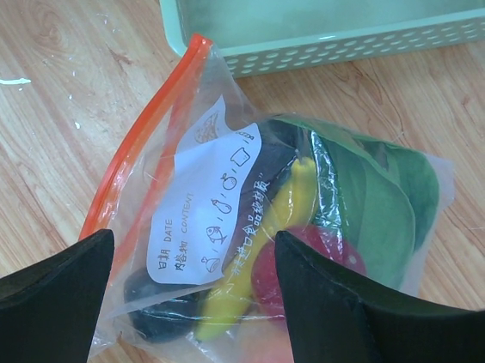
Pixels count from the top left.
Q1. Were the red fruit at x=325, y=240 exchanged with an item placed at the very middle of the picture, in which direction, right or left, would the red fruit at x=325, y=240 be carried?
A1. Left

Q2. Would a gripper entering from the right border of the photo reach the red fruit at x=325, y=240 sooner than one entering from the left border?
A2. Yes

